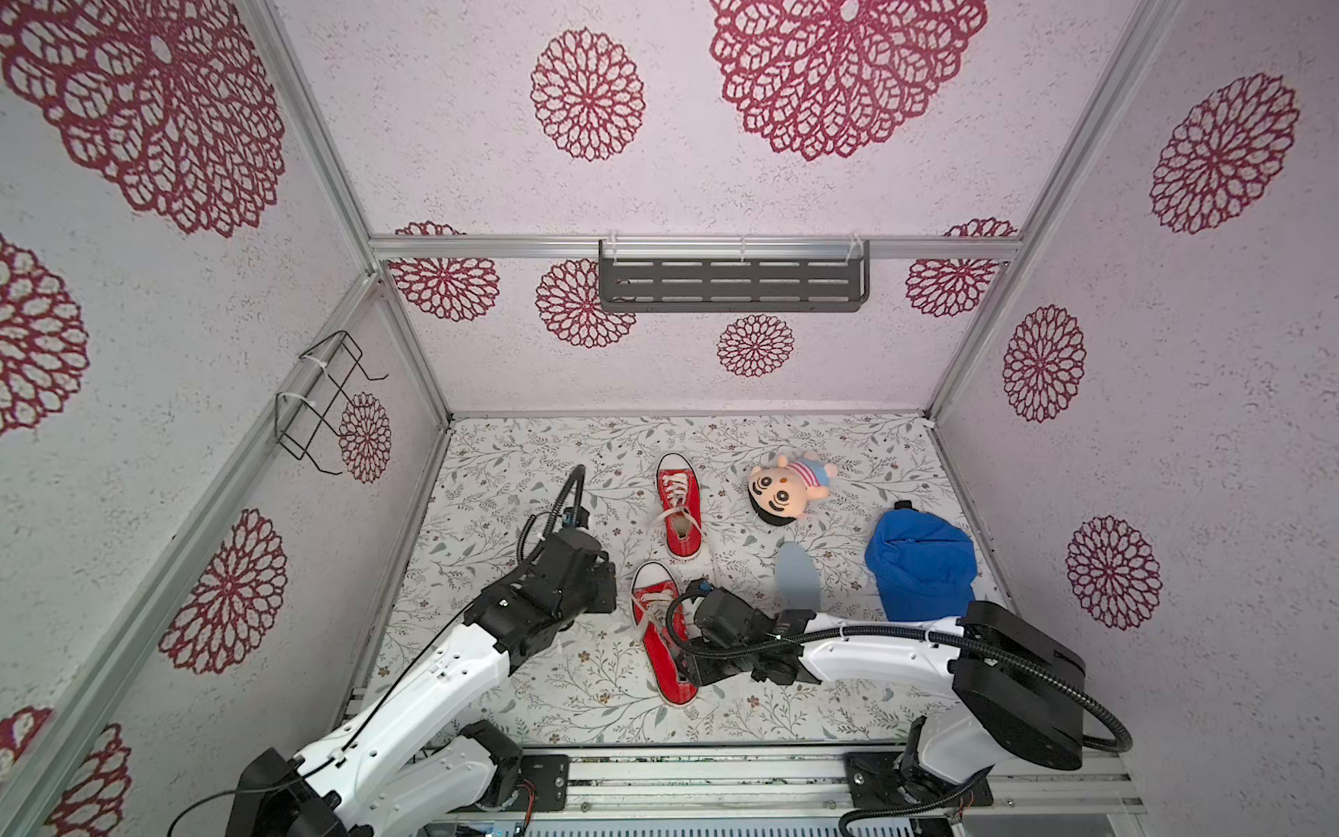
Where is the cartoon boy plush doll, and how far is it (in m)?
(780, 492), 0.992 m
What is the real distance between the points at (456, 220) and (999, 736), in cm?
105.8
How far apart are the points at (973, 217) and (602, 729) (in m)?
1.080
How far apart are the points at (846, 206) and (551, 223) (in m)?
0.524
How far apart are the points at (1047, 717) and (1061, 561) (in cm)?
58.7
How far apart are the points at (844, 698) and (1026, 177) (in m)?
0.917
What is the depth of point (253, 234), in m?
0.703
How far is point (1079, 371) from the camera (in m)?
0.854
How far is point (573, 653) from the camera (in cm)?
87.9
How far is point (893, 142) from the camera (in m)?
0.828
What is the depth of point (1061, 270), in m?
0.886
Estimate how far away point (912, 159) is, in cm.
84.9
